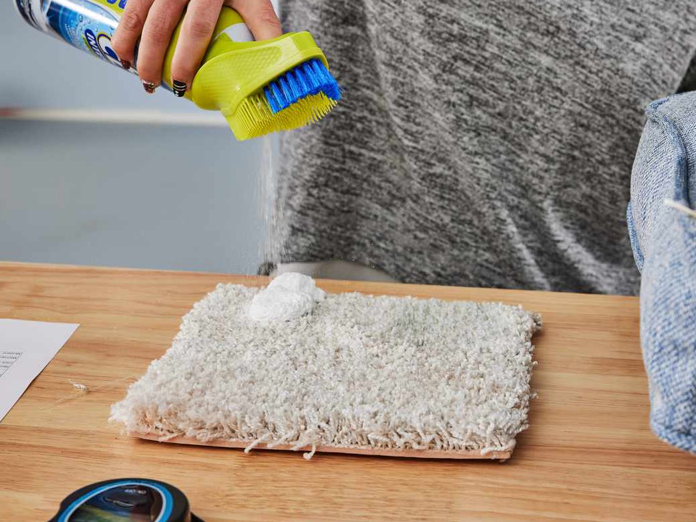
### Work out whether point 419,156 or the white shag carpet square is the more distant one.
Point 419,156 is farther.

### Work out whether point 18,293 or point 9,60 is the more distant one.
Point 9,60 is farther.

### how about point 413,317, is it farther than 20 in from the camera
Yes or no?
Yes.

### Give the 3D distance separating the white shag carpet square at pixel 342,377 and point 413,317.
Somewhere around 4.6 in.

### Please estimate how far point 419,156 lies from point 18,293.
My estimate is 18.3 in.

